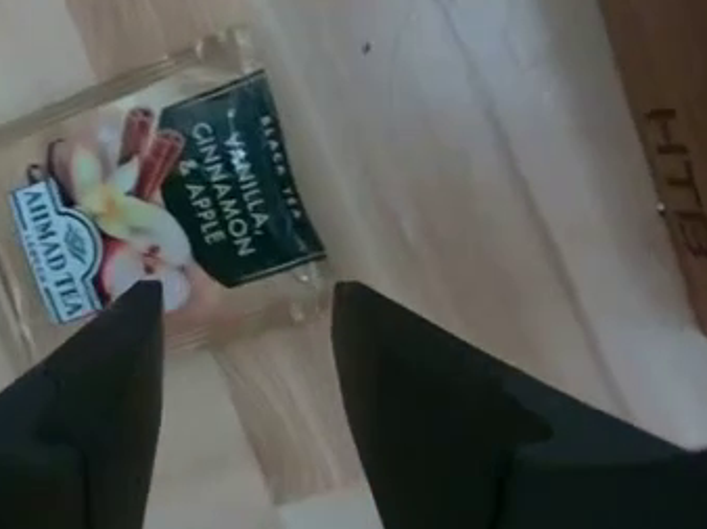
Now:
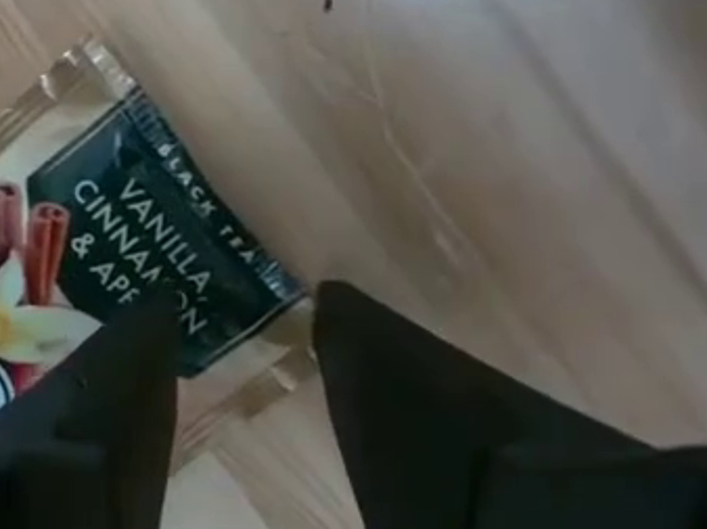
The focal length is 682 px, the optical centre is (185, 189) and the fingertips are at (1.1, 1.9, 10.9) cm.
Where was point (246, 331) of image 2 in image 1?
[279, 266]
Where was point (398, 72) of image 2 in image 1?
[403, 106]
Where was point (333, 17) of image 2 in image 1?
[368, 58]
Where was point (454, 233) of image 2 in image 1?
[415, 222]
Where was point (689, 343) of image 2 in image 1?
[553, 328]
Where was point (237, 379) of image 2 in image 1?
[263, 300]
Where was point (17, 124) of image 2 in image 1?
[168, 69]
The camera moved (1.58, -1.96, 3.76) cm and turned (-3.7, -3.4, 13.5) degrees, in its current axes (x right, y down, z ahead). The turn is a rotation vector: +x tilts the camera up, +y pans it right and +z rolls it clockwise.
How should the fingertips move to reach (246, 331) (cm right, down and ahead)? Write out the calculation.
In image 1: (279, 266)
Lens distortion: small
Without the rotation = (279, 266) rotated by (3.7, 3.4, -13.5) degrees = (330, 194)
Disparity in y = 194 - 331 = -137 px
Pixels from centre = 194 - 189 = 5 px
Depth = (focal length * move down - pixels from centre * move ahead) / disparity = (682 * (-1.96) - 5 * 3.76) / (-137) = (-1336.72 - 18.8) / (-137) = -1355.52 / (-137) = 9.9 cm
Right of the camera = (x - centre x) * depth / focal length = (246 - 185) * 9.9 / 682 = 0.9 cm
Down from the camera = (y - centre y) * depth / focal length = (331 - 189) * 9.9 / 682 = 2.1 cm
From the fingertips = (right, down, depth) - fingertips = (0.9, 2.1, 9.9) - (1.1, 1.9, 10.9) = (-0.2, 0.2, -1.0) cm
If I closed now, would that point be between the fingertips? yes
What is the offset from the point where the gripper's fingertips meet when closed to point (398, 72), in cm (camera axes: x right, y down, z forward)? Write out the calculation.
In image 1: (403, 106)
Lens distortion: small
Without the rotation = (403, 106) rotated by (3.7, 3.4, -13.5) degrees = (419, 4)
Disparity in y = 4 - 72 = -68 px
Pixels from centre = 4 - 189 = -185 px
Depth = (focal length * move down - pixels from centre * move ahead) / disparity = (682 * (-1.96) - (-185) * 3.76) / (-68) = (-1336.72 - (-695.6)) / (-68) = -641.12 / (-68) = 9.4 cm
Right of the camera = (x - centre x) * depth / focal length = (398 - 185) * 9.4 / 682 = 2.9 cm
Down from the camera = (y - centre y) * depth / focal length = (72 - 189) * 9.4 / 682 = -1.6 cm
From the fingertips = (right, down, depth) - fingertips = (2.9, -1.6, 9.4) - (1.1, 1.9, 10.9) = (1.8, -3.5, -1.5) cm
If I closed now, would that point be between the fingertips? no
